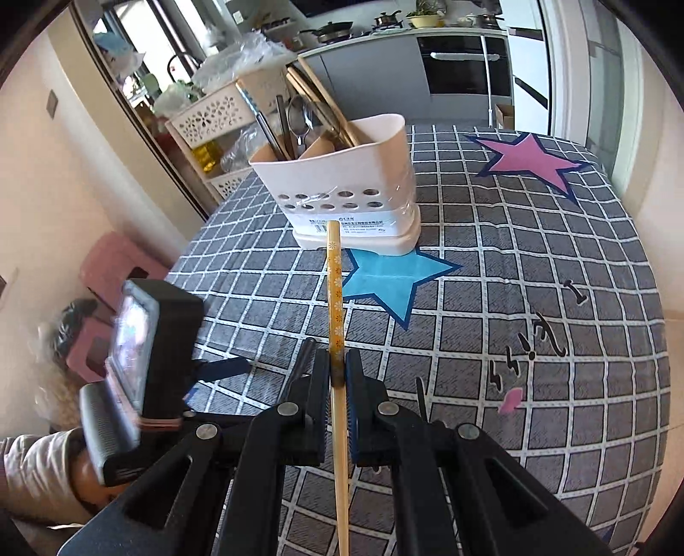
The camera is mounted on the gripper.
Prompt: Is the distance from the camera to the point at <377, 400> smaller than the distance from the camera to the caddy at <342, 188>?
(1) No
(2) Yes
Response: 2

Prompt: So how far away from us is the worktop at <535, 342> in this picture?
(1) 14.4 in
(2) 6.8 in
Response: 2

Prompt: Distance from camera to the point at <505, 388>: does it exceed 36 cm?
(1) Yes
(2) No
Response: 2

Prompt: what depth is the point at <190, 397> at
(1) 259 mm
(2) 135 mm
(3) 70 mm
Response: 1

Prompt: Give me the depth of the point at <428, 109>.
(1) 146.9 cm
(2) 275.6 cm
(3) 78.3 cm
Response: 1

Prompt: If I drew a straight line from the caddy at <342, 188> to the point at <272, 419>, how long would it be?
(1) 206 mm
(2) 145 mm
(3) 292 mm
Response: 1

